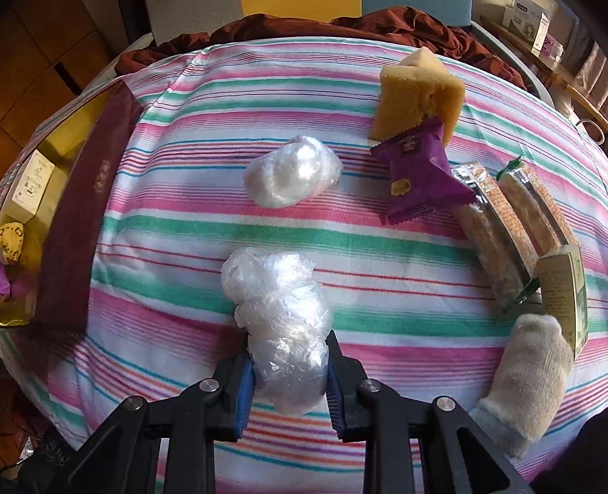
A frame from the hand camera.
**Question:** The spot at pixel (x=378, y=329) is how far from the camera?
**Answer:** 0.12 m

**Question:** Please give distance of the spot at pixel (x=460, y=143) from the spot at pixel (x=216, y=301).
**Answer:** 0.23 m

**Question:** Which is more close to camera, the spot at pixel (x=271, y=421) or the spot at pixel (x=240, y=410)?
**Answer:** The spot at pixel (x=240, y=410)

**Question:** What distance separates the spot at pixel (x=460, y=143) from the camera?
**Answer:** 0.18 m

